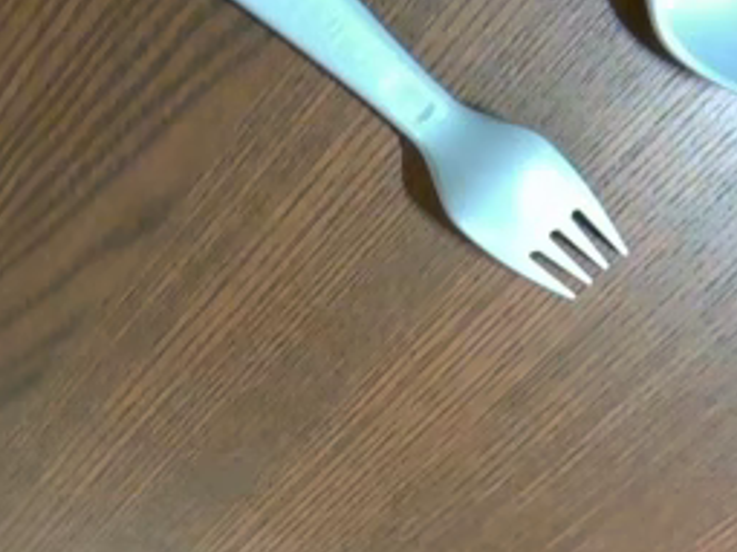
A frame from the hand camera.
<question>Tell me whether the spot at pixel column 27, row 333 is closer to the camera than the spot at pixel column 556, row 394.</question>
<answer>Yes</answer>
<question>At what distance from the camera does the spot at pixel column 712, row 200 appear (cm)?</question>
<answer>23.6 cm</answer>
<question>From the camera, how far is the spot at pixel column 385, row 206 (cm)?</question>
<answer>22.0 cm</answer>
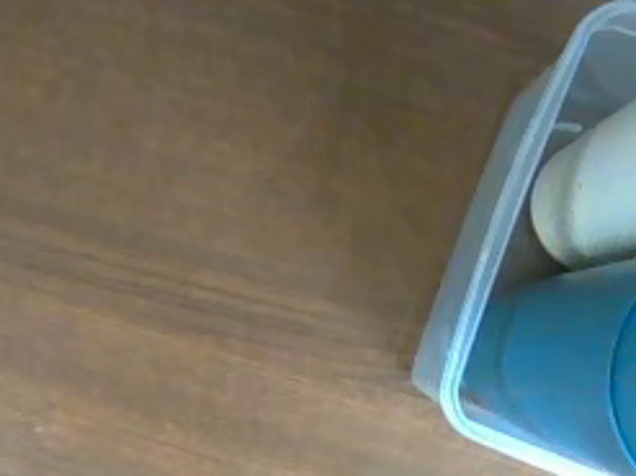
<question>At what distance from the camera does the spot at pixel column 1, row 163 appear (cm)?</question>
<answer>42.2 cm</answer>
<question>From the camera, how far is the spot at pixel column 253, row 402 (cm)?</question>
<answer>43.0 cm</answer>
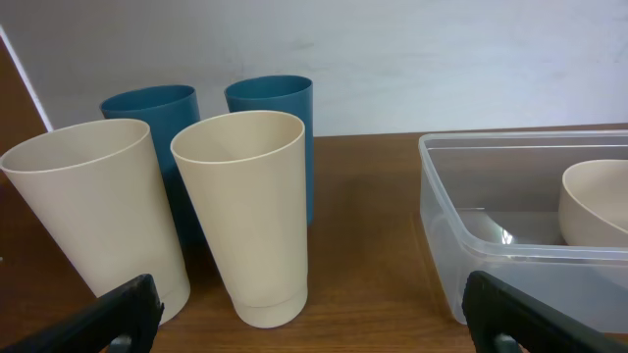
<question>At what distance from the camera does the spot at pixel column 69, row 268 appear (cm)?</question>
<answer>35.3 cm</answer>
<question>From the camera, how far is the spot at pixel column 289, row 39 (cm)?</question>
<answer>54.7 cm</answer>
